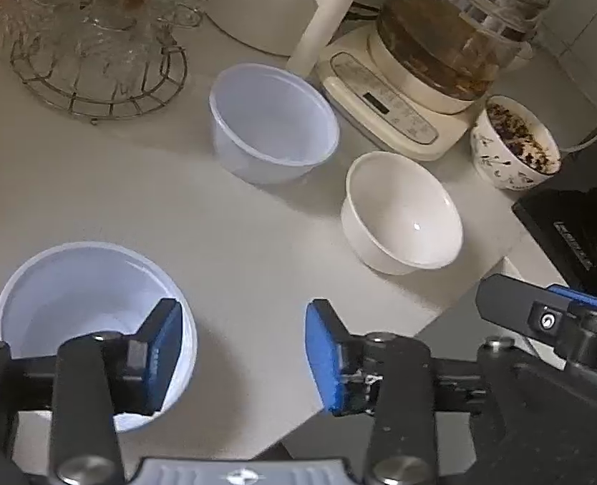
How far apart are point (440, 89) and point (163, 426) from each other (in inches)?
17.30

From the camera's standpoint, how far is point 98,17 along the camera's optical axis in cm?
35.2

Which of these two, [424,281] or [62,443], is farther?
[424,281]

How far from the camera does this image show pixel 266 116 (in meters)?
0.49

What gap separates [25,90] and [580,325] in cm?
44.0

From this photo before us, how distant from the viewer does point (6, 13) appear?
1.106ft

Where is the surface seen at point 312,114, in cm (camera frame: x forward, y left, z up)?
(48.8, -1.4, 11.8)

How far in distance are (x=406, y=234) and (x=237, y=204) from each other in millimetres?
166

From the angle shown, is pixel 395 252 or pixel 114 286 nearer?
pixel 114 286

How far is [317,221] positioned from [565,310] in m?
0.31

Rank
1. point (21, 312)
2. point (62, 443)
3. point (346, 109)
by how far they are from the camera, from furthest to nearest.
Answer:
point (346, 109) → point (21, 312) → point (62, 443)

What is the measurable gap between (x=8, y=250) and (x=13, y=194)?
4.8 centimetres

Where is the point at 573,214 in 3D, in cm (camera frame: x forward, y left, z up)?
(65.4, -37.0, 3.0)

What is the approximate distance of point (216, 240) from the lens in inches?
16.32

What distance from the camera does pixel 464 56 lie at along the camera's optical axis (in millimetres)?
524

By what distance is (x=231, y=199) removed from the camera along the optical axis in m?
0.44

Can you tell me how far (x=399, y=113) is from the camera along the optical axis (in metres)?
0.55

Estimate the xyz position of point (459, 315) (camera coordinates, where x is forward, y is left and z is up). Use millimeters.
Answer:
(484, -150, -70)

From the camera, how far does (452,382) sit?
3.87 inches

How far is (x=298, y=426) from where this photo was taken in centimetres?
36.0

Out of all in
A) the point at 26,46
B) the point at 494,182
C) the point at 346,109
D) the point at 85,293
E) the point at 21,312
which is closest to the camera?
the point at 21,312

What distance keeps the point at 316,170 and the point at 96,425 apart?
443 mm

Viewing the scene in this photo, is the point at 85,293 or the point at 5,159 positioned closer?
the point at 85,293
